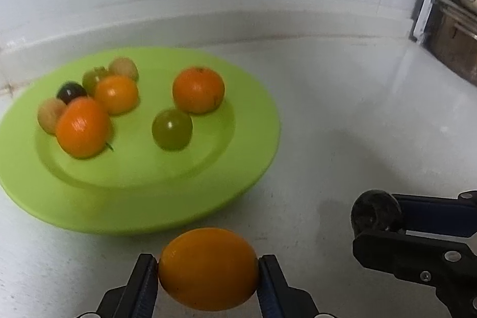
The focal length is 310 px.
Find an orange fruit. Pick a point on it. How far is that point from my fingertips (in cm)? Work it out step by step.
Where the fingertips would meet: at (205, 264), depth ≈ 13.1 cm
Orange fruit: at (208, 268), depth ≈ 10.5 cm
Forward = object depth − fingertip depth = 10.5 − 13.1 = -2.6 cm
Right of the fingertips ≈ 0.1 cm
Down from the fingertips ≈ -0.5 cm
Distance = √(forward² + right² + down²) = √((-2.6)² + 0.1² + (-0.5)²) = 2.6 cm
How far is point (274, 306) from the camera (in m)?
0.093
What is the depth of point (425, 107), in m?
0.311
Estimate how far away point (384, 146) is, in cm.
24.7
